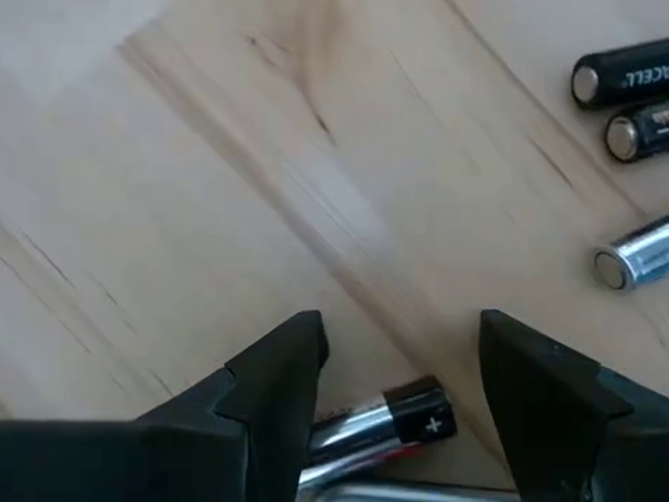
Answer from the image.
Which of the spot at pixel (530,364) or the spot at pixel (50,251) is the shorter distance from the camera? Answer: The spot at pixel (530,364), by the look of it.
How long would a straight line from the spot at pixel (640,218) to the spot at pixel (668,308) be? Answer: Best guess: 2.3 cm.
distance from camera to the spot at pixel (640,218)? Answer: Depth: 10.8 cm.
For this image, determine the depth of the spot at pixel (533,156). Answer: I'd say 11.0 cm.
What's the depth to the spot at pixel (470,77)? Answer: It's 11.3 cm away.
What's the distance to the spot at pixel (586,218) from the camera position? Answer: 10.8 cm.
